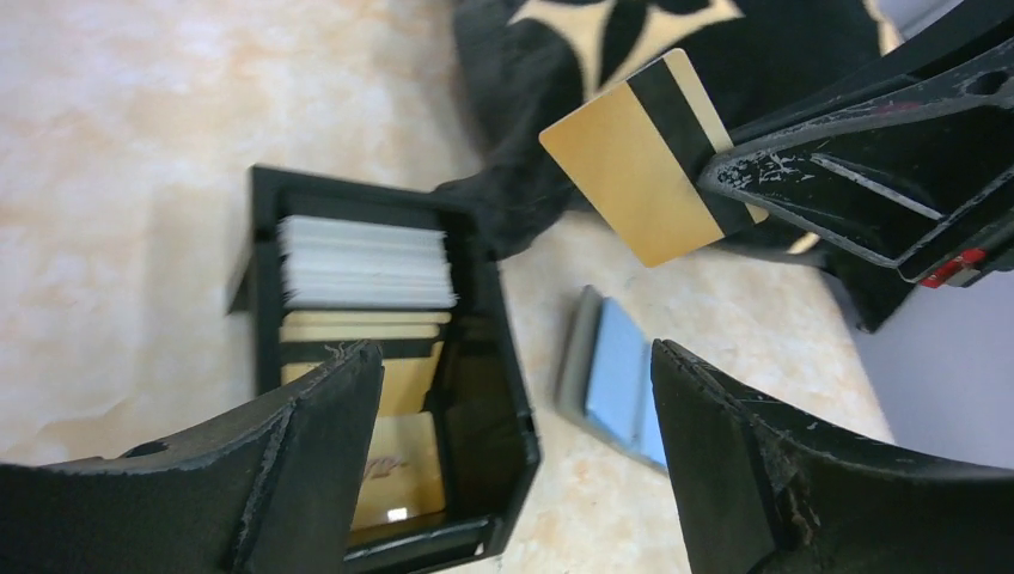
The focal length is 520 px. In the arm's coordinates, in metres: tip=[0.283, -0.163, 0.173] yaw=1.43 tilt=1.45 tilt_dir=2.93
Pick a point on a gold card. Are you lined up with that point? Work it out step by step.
Gold card: pixel (631, 146)
Where the gripper would land if lowered vertically: (344, 463)
Gap right in the image ≈ 0.028 m
Gap up in the image ≈ 0.075 m
Image right, in the arm's axes = (cos(yaw), sin(yaw)) = (cos(1.43), sin(1.43)) = (0.140, 0.990)
Image up, in the arm's axes = (-sin(yaw), cos(yaw)) = (-0.990, 0.140)
Move = gap right × image right + gap up × image up = 0.028 × (0.140, 0.990) + 0.075 × (-0.990, 0.140) = (-0.070, 0.038) m
New position = tip + move = (0.283, -0.163) + (-0.070, 0.038) = (0.213, -0.125) m
Length of the move = √((-0.070)² + 0.038²) = 0.080 m
Lined up (within 0.02 m)? 0.080 ≥ 0.02, so no
